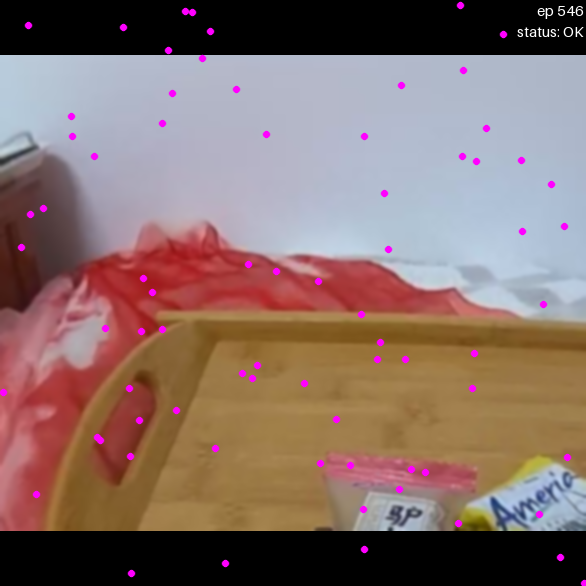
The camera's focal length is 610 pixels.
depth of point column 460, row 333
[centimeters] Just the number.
38.8
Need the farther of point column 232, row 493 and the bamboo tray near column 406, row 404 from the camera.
bamboo tray near column 406, row 404
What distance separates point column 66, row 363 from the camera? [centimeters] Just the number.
43.1
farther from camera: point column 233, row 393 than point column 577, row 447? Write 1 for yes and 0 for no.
1
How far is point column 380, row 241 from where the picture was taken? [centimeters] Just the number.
63.8
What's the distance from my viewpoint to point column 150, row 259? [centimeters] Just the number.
59.7
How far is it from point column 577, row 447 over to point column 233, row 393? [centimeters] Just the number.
19.6
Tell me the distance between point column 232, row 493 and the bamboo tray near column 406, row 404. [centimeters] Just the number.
11.3
